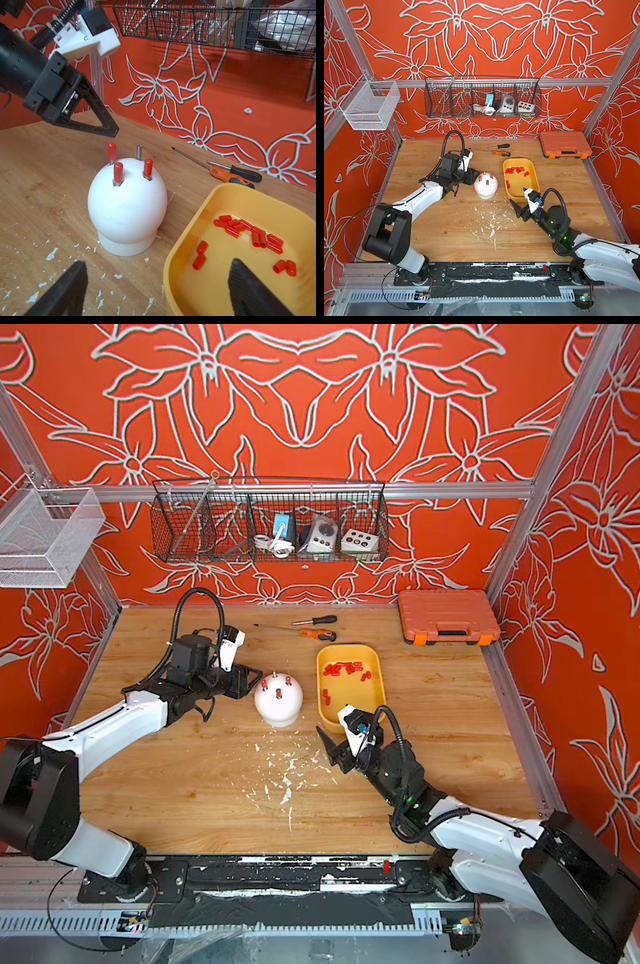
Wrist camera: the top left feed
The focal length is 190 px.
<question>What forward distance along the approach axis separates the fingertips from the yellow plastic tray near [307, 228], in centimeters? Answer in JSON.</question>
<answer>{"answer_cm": 15.6}</answer>
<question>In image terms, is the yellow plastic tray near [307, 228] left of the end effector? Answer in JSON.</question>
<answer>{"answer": false}</answer>
